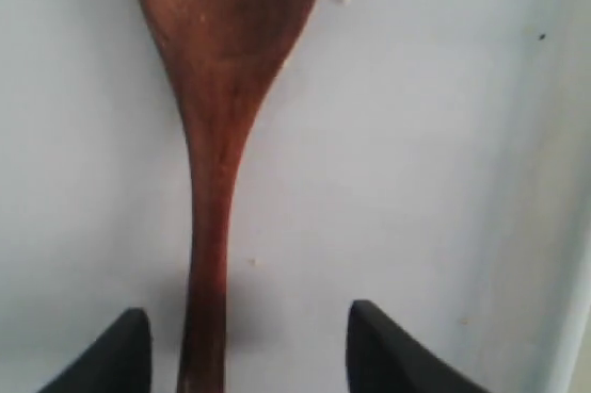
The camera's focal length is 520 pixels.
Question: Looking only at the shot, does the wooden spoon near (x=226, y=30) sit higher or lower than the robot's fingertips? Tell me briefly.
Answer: In the shot, the wooden spoon near (x=226, y=30) appears higher than the robot's fingertips.

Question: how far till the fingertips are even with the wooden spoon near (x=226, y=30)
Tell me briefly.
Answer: 0.012 meters in the pointing direction.

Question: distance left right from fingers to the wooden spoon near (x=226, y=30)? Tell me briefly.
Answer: Best guess: 0.004 meters to the left.

